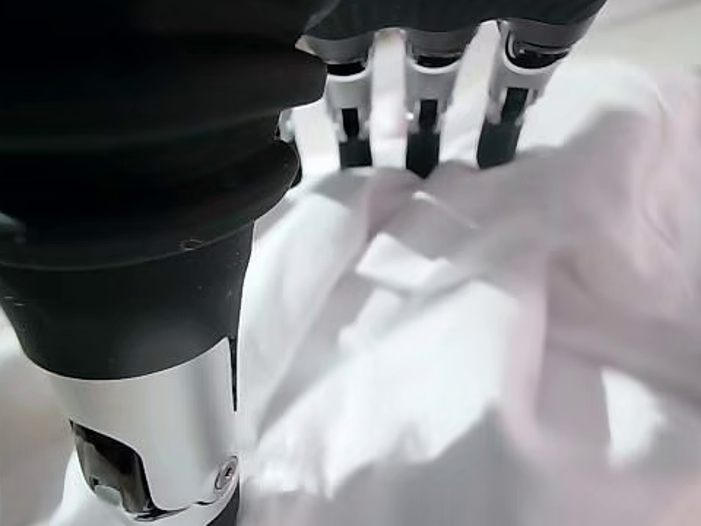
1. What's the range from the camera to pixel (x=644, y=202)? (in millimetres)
approximately 152 mm
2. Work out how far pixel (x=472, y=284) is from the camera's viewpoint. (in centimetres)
approximately 14 cm
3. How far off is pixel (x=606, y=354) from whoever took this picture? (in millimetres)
approximately 128 mm
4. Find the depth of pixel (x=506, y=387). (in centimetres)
approximately 12 cm
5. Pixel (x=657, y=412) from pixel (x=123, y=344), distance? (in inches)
approximately 5 in
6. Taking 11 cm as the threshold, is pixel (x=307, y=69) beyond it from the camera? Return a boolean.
false
